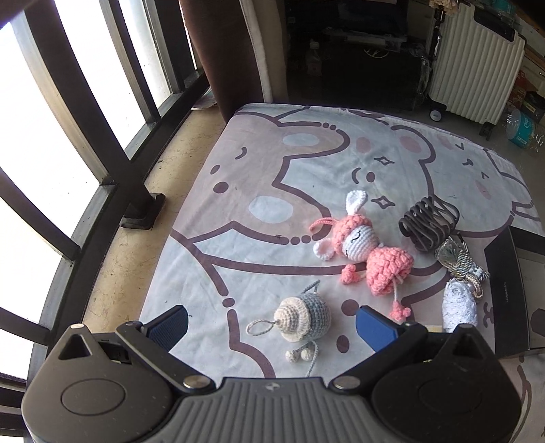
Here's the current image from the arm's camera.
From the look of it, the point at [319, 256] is 310 mm from the camera.
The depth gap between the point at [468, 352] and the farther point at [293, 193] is 300 mm.
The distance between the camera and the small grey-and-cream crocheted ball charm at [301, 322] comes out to 230 mm.
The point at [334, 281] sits 298 mm from the camera.
